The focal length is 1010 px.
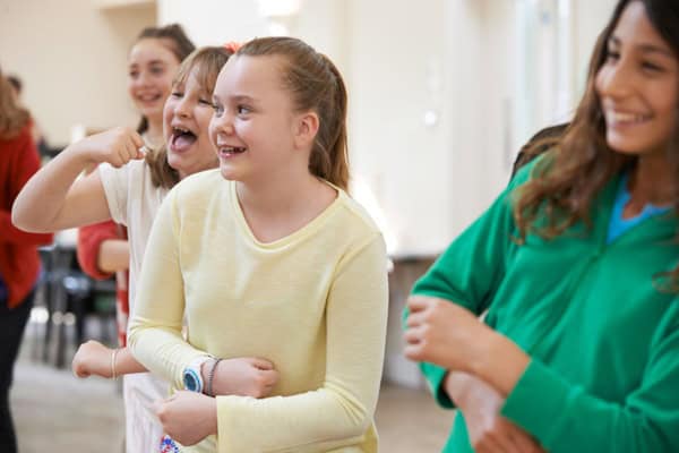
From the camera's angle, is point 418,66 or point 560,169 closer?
point 560,169

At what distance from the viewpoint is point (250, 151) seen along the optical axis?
1.68 meters

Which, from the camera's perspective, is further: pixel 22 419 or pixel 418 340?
pixel 22 419

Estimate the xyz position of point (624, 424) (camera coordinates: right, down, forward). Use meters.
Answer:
(0.34, 0.24, 1.22)

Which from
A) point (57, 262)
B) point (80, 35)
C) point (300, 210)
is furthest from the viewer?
point (80, 35)

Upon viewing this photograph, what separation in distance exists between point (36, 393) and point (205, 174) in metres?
5.24

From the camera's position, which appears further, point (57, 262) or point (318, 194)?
point (57, 262)

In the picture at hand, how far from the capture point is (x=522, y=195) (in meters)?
1.36

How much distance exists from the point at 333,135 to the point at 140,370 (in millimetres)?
606

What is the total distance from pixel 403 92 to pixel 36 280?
3559mm

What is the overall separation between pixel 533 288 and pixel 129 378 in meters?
1.21

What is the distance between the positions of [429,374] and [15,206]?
1.17 metres

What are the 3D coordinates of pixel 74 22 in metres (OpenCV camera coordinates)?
(-2.76, -2.13, 10.52)

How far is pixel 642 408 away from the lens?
1220mm

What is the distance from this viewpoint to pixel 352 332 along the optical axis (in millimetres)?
1636

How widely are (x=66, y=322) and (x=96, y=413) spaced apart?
2361 mm

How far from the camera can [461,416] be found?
1425 mm

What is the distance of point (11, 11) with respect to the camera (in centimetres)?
1045

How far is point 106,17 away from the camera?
10594 mm

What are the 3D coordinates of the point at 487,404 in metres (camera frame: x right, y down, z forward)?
(0.19, 0.23, 1.30)

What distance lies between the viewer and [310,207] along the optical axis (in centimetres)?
172

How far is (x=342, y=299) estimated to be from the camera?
164cm

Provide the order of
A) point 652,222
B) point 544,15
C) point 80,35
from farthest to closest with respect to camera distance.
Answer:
point 80,35 → point 544,15 → point 652,222
